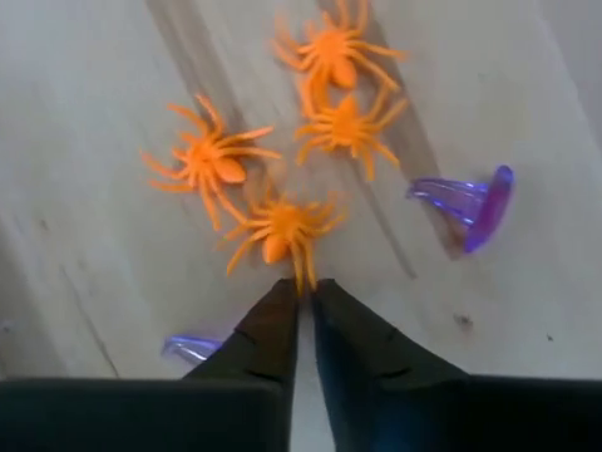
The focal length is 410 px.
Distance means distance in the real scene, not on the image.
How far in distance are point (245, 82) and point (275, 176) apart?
26mm

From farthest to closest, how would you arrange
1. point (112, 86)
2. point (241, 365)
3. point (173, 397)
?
point (112, 86) > point (241, 365) > point (173, 397)

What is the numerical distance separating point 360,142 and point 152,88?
5.7 cm

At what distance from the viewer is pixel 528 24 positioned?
0.375 feet

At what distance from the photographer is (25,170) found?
101 millimetres

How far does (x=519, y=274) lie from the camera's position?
0.115 metres

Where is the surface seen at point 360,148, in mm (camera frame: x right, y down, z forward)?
(15, -20, 109)

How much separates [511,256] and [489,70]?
0.051m

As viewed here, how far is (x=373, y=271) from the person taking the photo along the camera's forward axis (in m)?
0.111

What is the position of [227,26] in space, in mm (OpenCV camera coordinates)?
(-20, -52, 106)

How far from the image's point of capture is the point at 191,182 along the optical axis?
0.343 feet

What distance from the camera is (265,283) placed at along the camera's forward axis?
0.108 metres

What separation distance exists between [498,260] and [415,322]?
2.8cm

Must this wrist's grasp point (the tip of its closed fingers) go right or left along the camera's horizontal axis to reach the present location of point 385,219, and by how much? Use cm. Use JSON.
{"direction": "right", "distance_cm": 2.1}

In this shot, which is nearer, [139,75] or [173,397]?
[173,397]

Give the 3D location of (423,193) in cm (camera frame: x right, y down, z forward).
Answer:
(3.3, -0.9, 11.2)

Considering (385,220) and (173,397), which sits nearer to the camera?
(173,397)

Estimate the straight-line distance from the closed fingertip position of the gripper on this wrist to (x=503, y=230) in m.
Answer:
0.057

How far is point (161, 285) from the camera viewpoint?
4.13 inches

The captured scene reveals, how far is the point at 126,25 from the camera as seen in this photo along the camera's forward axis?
0.338ft

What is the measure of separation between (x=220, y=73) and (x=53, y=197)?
55 millimetres

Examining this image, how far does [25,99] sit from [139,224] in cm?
4.4

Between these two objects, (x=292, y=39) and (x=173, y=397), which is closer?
(x=173, y=397)

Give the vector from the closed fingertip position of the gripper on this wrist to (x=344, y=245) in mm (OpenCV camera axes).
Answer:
(10, -15, 0)

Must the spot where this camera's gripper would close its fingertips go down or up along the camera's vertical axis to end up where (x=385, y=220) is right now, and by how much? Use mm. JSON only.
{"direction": "up", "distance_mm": 22}

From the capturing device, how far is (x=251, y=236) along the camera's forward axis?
0.348 ft

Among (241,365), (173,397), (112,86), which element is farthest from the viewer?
(112,86)
